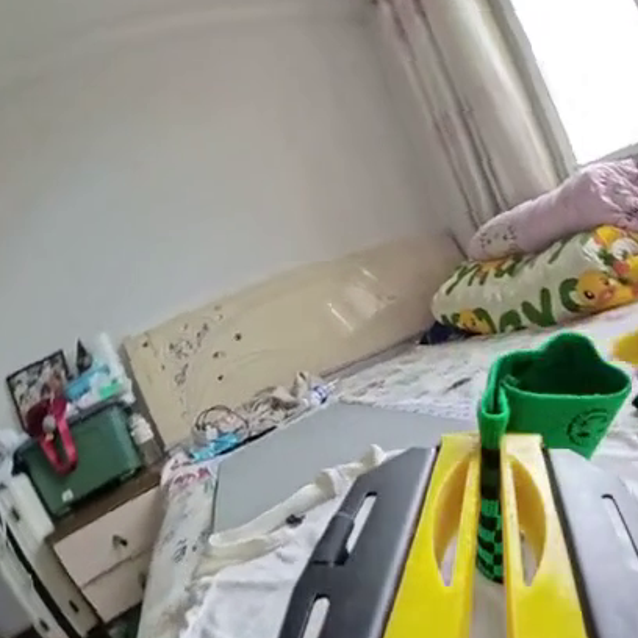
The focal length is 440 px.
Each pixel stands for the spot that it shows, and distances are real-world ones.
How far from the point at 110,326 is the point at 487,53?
3201 millimetres

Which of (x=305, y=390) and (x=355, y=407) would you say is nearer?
(x=355, y=407)

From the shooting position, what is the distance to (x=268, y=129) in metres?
3.595

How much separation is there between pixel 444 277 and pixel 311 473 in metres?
2.912

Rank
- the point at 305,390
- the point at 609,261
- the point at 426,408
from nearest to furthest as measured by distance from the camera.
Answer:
the point at 426,408 → the point at 609,261 → the point at 305,390

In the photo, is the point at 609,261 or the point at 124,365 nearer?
the point at 609,261

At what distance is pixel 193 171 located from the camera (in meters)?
3.399

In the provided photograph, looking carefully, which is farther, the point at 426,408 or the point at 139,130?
the point at 139,130

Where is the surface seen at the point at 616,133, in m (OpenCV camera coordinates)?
(1.845, -1.386, 2.419)

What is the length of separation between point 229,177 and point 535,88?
2.370 meters

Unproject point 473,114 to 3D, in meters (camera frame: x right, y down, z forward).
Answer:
(1.023, -1.580, 3.061)

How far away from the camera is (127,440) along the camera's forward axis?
2579 mm

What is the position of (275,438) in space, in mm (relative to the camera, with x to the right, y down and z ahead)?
(-205, 512, 1938)

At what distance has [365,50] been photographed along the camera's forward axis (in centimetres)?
392.5

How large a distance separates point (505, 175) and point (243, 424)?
241.4 cm

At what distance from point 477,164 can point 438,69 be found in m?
0.856

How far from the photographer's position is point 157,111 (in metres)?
3.382

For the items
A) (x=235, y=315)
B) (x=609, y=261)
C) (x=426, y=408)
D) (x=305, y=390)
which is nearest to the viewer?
(x=426, y=408)

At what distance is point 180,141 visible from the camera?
340.4 cm

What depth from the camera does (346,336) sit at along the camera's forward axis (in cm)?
337.1

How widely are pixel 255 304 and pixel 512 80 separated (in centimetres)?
245.1

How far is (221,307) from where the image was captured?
3238 millimetres

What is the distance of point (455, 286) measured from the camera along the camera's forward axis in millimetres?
2654
